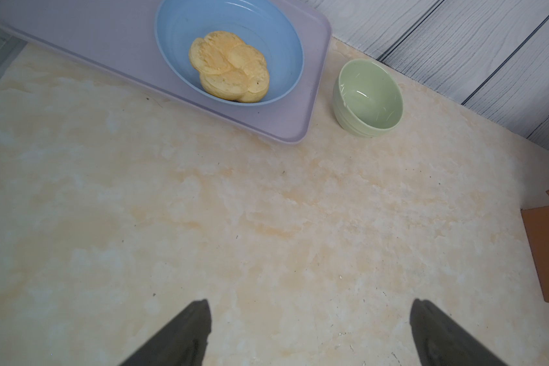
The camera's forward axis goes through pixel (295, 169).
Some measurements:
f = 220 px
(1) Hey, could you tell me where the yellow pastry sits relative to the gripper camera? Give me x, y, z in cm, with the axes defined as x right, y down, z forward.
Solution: [-9.5, -14.3, 27.9]
